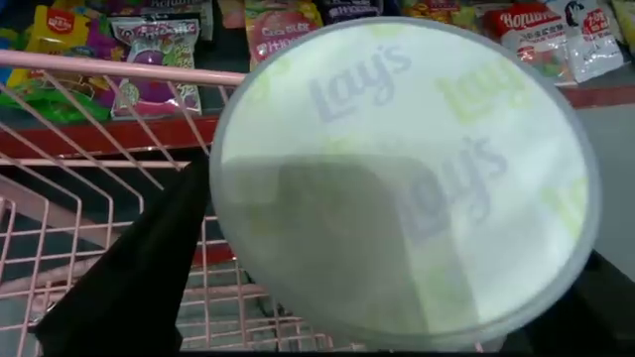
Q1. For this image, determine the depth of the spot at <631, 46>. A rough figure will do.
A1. 0.64 m or so.

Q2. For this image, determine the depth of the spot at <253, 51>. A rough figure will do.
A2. 0.44 m or so.

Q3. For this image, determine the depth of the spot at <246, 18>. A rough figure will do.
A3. 0.46 m or so.

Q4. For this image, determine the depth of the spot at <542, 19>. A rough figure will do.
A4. 0.55 m or so.

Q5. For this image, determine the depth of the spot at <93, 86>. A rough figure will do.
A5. 0.38 m or so.

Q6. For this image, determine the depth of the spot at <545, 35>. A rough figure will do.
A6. 0.54 m or so.

